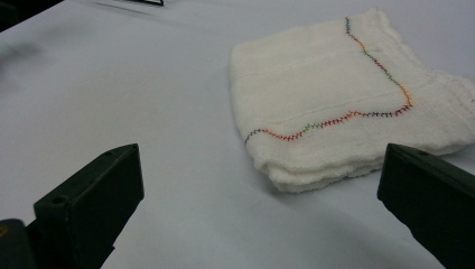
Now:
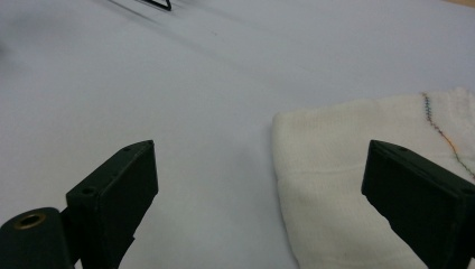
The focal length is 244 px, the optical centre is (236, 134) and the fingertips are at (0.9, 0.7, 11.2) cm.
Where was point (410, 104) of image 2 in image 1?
[334, 25]
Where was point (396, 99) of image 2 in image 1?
[323, 24]
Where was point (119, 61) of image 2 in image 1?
[123, 43]
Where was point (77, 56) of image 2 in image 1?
[92, 45]
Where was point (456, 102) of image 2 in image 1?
[369, 18]
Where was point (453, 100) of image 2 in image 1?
[367, 17]
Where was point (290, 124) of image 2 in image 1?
[240, 50]
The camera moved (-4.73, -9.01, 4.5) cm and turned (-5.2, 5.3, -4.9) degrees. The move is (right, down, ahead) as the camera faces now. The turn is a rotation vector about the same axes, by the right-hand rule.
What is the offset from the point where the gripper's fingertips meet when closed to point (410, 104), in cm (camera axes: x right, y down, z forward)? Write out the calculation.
In image 1: (334, 25)
Lens distortion: small
Without the rotation = (334, 25) rotated by (5.2, -5.3, 4.9) degrees = (322, 10)
Disparity in y = 10 - 104 = -94 px
Pixels from centre = 10 - 134 = -124 px
Depth = (focal length × move down - pixels from centre × move ahead) / disparity = (244 × (-9.01) - (-124) × 4.5) / (-94) = (-2198.44 - (-558)) / (-94) = -1640.44 / (-94) = 17.5 cm
Right of the camera = (x - centre x) × depth / focal length = (410 - 236) × 17.5 / 244 = 12.5 cm
Down from the camera = (y - centre y) × depth / focal length = (104 - 134) × 17.5 / 244 = -2.2 cm
From the fingertips = (right, down, depth) - fingertips = (12.5, -2.2, 17.5) - (0.9, 0.7, 11.2) = (11.6, -2.9, 6.3) cm
Would the fingertips close on that exact spot? no
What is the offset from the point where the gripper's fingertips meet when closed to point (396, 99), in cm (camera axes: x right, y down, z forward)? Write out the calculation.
In image 1: (323, 24)
Lens distortion: small
Without the rotation = (323, 24) rotated by (5.2, -5.3, 4.9) degrees = (312, 7)
Disparity in y = 7 - 99 = -92 px
Pixels from centre = 7 - 134 = -127 px
Depth = (focal length × move down - pixels from centre × move ahead) / disparity = (244 × (-9.01) - (-127) × 4.5) / (-92) = (-2198.44 - (-571.5)) / (-92) = -1626.94 / (-92) = 17.7 cm
Right of the camera = (x - centre x) × depth / focal length = (396 - 236) × 17.7 / 244 = 11.6 cm
Down from the camera = (y - centre y) × depth / focal length = (99 - 134) × 17.7 / 244 = -2.5 cm
From the fingertips = (right, down, depth) - fingertips = (11.6, -2.5, 17.7) - (0.9, 0.7, 11.2) = (10.7, -3.2, 6.5) cm
Would the fingertips close on that exact spot? no
